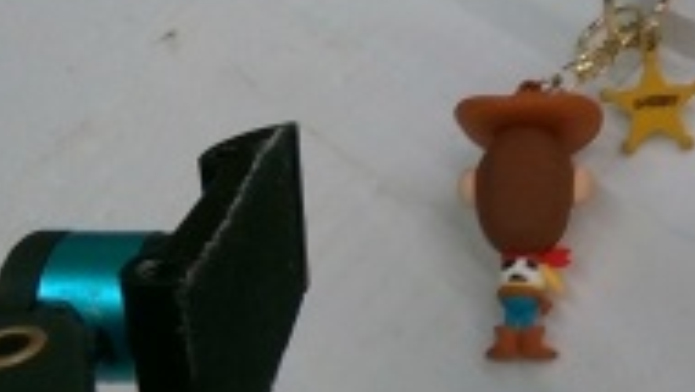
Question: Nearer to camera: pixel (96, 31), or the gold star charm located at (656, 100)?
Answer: gold star charm located at (656, 100)

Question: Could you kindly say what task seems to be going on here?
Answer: Possibly picking up a keychain

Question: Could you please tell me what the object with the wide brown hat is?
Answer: A cowboy figure keychain

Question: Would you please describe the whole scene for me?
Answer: A keychain with a small cowboy figure and a yellow star charm lies on a plain whitish surface, towards the right. On the left, a black gripper part with a shiny teal section reaches into view.

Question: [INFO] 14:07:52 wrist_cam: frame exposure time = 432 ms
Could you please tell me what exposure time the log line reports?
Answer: The log line reports an exposure time of 432 ms.

